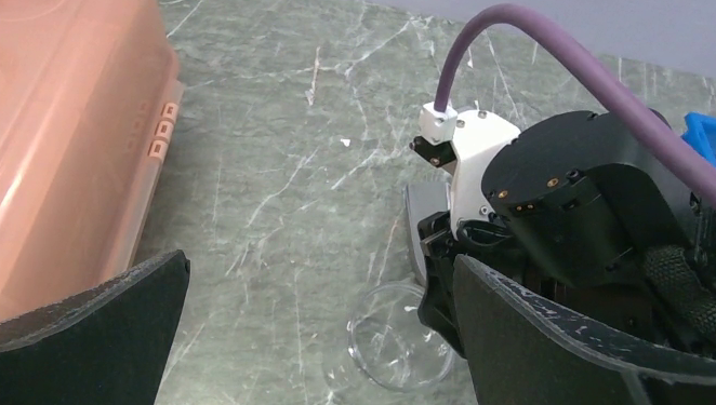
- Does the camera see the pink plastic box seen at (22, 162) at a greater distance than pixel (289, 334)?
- no
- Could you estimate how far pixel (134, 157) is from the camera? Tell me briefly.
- Along the camera's viewing axis, pixel (134, 157) is 340 millimetres out.
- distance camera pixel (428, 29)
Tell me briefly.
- Pixel (428, 29) has a depth from the camera of 697 millimetres.
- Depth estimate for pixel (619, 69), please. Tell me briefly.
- The camera is separated from pixel (619, 69) by 766 millimetres.
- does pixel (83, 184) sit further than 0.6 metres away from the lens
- no
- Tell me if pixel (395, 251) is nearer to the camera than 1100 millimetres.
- yes
